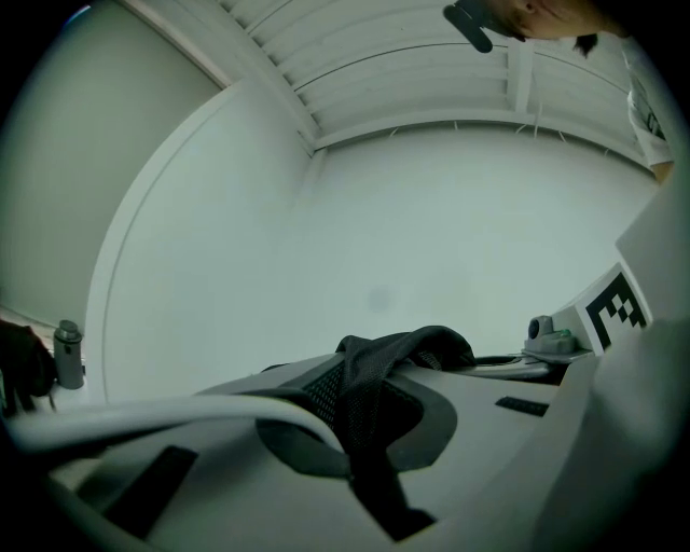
**Estimate the depth separation of the surface at (367,139) relative to the surface at (206,372).**
59.8cm

**Which of the surface at (371,320) and the surface at (248,312) is the camera farther from?**
the surface at (248,312)

**Let me know the depth of the surface at (373,291).**
83.2cm

**How far does the surface at (348,230) lie from the point of view of this shot?**
101.3cm

**Estimate the camera's range to the surface at (258,163).**
90.6cm

**How far is the surface at (367,139) located from the surface at (373,291)?**
143.4cm

